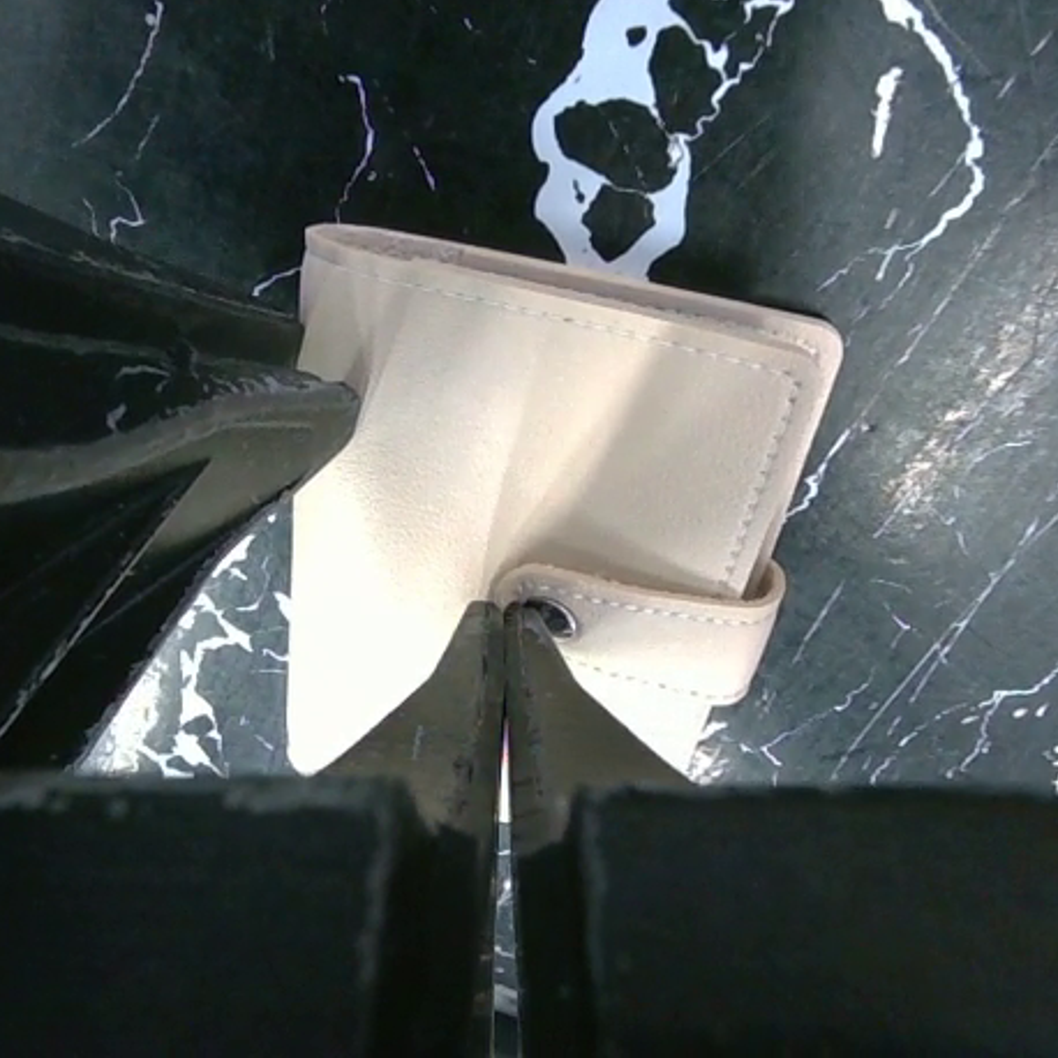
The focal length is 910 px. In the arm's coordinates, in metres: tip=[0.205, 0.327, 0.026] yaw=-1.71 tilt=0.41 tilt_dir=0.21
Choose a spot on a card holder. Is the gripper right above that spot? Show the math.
Card holder: pixel (555, 423)
Spot straight below the gripper: (521, 574)
Error right in the image ≈ 0.008 m
Error up in the image ≈ 0.035 m
Image right, in the arm's axes = (cos(yaw), sin(yaw)) = (cos(-1.71), sin(-1.71)) = (-0.139, -0.990)
Image up, in the arm's axes = (-sin(yaw), cos(yaw)) = (0.990, -0.139)
Move = error right * image right + error up * image up = 0.008 * (-0.139, -0.990) + 0.035 * (0.990, -0.139) = (0.034, -0.013) m
Target = tip + move = (0.205, 0.327) + (0.034, -0.013) = (0.239, 0.314) m
Length of the move = sqrt(0.034^2 + (-0.013)^2) = 0.036 m
Lined up (within 0.02 m)? 0.036 >= 0.02, so no
